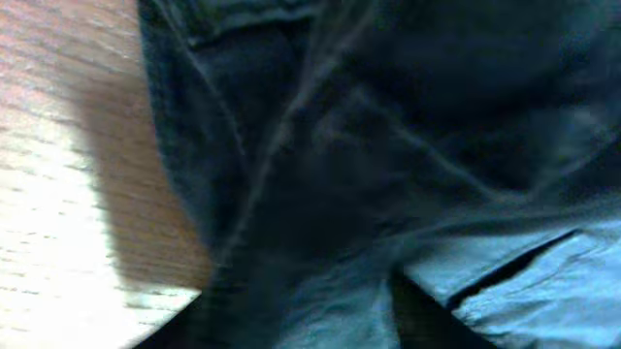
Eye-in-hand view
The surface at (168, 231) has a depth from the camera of 3.4 in.
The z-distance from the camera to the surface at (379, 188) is 3.7 in.
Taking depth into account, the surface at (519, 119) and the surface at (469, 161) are 0.8 in apart.
